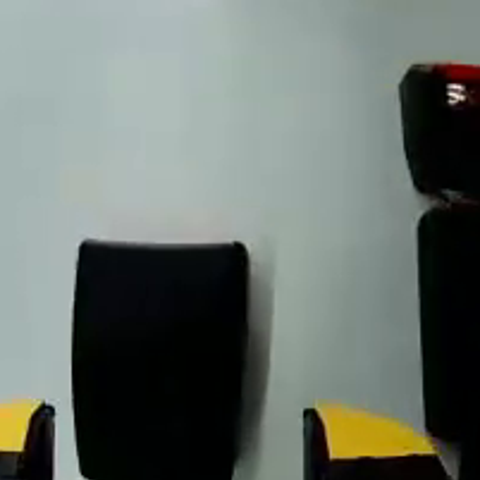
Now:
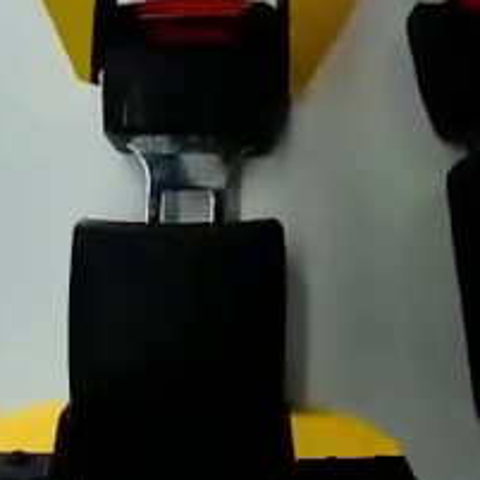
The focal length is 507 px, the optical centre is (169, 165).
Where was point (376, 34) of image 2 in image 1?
[374, 91]
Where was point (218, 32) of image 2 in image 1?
moved
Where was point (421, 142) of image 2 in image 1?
[400, 188]
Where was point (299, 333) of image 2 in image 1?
[278, 342]
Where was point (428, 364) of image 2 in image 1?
[386, 380]
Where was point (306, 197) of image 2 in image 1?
[297, 228]
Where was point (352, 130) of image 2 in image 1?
[342, 175]
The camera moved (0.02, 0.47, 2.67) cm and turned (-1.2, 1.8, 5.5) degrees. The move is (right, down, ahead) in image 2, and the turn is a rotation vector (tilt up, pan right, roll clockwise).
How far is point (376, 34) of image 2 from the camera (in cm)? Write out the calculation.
Match in image 1: (374, 91)
Lens distortion: too large to triangulate
Estimated depth ≈ 15.6 cm
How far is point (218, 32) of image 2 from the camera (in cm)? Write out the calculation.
Match in image 1: it moved, so can't triangulate
Estimated depth ≈ 13.2 cm
